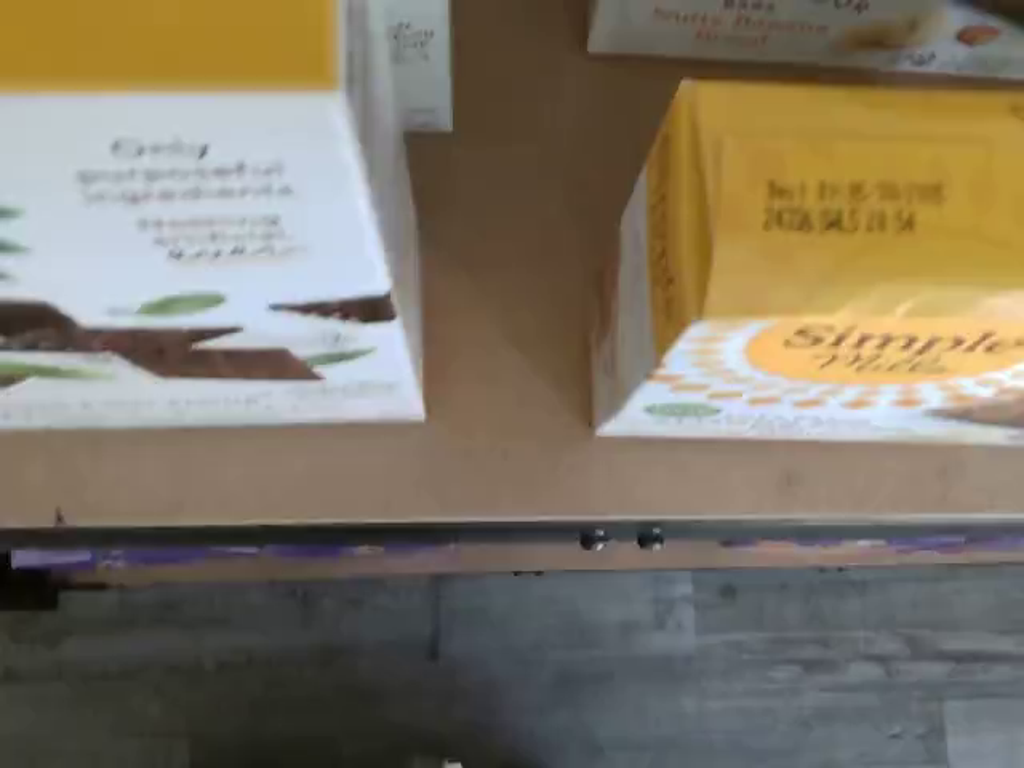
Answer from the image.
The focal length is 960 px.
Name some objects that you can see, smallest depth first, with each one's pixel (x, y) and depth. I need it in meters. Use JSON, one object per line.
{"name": "yellow and white box", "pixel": [207, 216], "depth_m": 0.129}
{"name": "yellow and white box", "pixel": [815, 263], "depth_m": 0.164}

